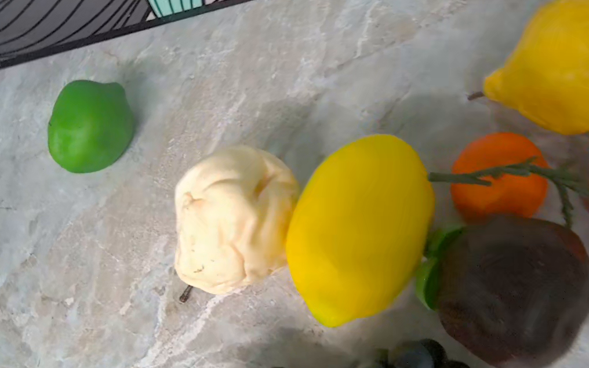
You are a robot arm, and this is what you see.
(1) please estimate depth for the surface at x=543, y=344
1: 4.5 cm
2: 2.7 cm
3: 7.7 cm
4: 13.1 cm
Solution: 4
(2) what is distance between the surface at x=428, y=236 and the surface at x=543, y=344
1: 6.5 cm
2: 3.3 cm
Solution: 1
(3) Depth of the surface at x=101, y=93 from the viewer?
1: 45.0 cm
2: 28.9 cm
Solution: 2
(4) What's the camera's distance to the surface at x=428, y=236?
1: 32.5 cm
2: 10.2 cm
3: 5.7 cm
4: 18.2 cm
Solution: 4
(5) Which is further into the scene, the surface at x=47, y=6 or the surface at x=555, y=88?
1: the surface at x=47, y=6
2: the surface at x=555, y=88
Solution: 1
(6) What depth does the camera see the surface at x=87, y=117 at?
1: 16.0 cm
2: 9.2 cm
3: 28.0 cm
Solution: 3
